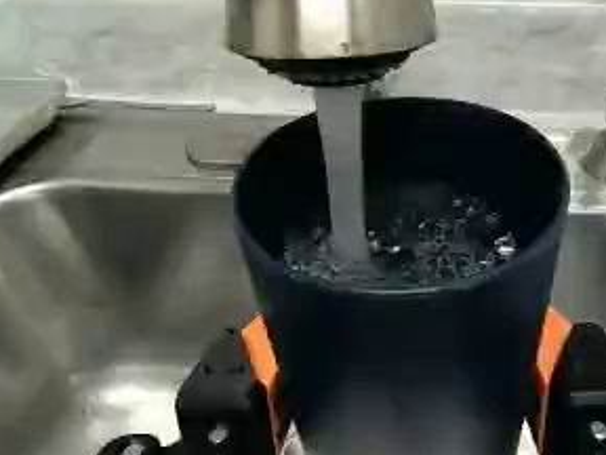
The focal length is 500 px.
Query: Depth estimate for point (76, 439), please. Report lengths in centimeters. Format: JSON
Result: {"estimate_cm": 45.6}
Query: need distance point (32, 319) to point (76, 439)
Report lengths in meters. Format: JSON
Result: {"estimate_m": 0.110}
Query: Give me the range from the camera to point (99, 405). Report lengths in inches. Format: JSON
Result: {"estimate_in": 18.5}
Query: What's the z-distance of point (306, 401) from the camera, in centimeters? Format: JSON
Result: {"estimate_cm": 12.4}
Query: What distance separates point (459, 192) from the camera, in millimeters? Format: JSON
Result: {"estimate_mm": 158}
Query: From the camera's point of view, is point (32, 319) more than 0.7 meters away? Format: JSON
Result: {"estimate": false}
